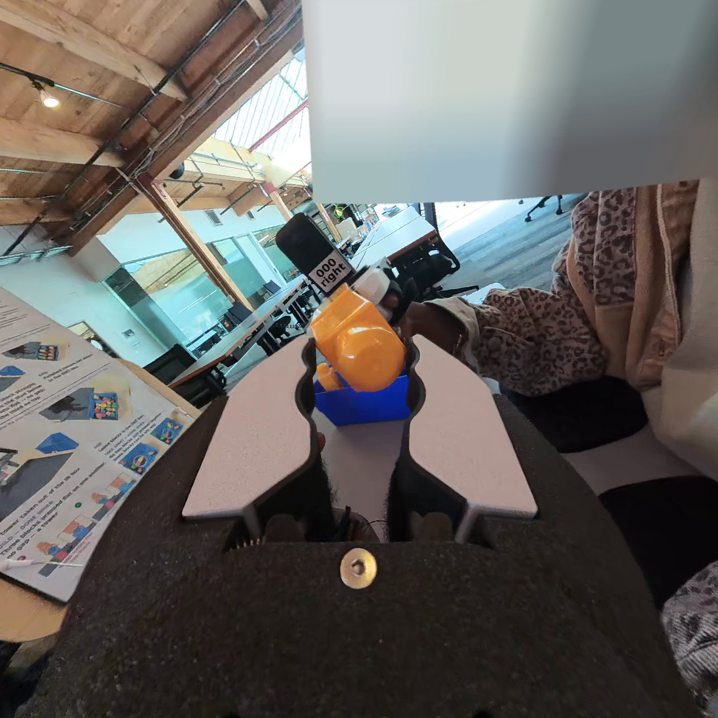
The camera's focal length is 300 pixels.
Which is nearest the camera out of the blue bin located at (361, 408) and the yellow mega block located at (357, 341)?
The yellow mega block is closer to the camera.
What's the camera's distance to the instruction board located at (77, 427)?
The instruction board located at (77, 427) sits about 42.6 centimetres away.
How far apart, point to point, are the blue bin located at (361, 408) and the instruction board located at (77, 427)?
43.1 centimetres or so.
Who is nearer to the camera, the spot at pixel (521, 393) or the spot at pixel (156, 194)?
Going with the spot at pixel (521, 393).
